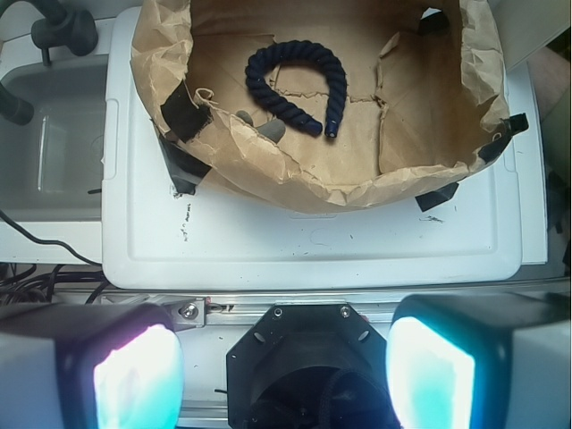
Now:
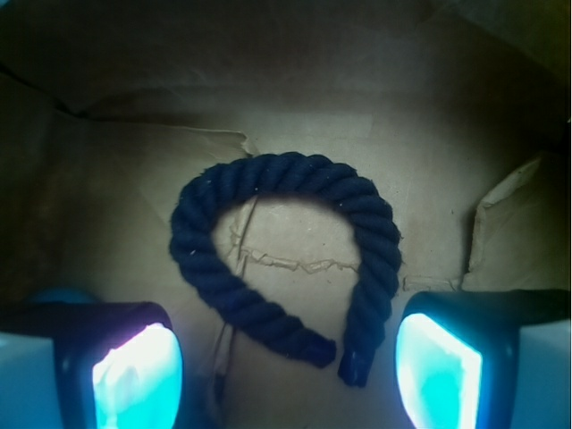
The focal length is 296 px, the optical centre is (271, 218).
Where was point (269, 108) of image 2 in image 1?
[281, 25]
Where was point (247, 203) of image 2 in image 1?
[276, 67]
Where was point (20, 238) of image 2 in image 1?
hidden
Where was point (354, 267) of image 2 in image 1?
[327, 93]
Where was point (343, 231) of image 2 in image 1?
[321, 78]
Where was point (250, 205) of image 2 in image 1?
[277, 68]
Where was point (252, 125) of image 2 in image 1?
[274, 34]
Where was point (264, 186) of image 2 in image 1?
[284, 54]
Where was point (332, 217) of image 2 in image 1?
[315, 72]
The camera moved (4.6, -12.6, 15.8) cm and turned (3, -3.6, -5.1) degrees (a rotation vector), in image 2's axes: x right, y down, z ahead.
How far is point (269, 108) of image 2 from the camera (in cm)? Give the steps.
Match in image 1: (281, 25)
Lens distortion: too large to triangulate
Depth by eye: about 14.0 cm
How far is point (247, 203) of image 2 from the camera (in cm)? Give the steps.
Match in image 1: (276, 67)
Lens distortion: small
Corrected for the turn = (276, 67) rotated by (-3, 3.6, 5.1) degrees = (307, 87)
Shift in y = 87 - 203 = -116 px
Pixels from centre = 87 - 218 = -131 px
Depth = (focal length * move down - pixels from centre * move ahead) / shift = (296 * (-12.6) - (-131) * 15.8) / (-116) = (-3729.6 - (-2069.8)) / (-116) = -1659.8 / (-116) = 14.3 cm
